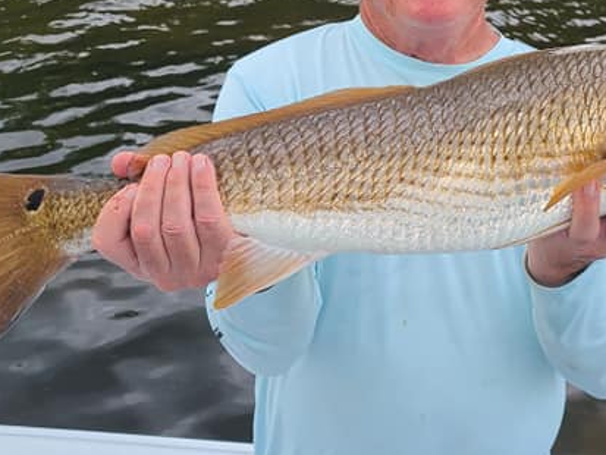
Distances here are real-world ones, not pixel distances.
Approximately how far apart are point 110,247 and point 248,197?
33cm

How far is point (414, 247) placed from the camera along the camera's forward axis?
2.17 meters

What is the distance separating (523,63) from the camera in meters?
2.25

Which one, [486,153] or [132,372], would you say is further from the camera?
[132,372]

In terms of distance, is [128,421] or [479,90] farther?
[128,421]

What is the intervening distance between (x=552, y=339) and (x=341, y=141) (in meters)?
0.66

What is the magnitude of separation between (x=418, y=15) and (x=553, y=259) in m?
0.68

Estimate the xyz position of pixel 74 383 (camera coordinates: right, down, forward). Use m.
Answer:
(-1.23, 0.84, 5.58)

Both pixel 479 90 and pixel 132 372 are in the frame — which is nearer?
pixel 479 90

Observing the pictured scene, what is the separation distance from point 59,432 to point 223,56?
7.58m

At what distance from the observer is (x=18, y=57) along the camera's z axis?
10730 mm

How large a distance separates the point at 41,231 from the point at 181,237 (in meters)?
0.43

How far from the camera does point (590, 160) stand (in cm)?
228

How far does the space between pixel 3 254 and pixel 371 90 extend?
100 centimetres

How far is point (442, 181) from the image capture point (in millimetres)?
2273

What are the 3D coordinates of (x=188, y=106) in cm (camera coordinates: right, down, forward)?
(-103, -111, 907)

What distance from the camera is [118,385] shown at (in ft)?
18.2

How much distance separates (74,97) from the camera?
9484mm

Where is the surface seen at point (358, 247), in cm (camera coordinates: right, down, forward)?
(13, 4, 220)

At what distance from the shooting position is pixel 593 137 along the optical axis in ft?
7.44
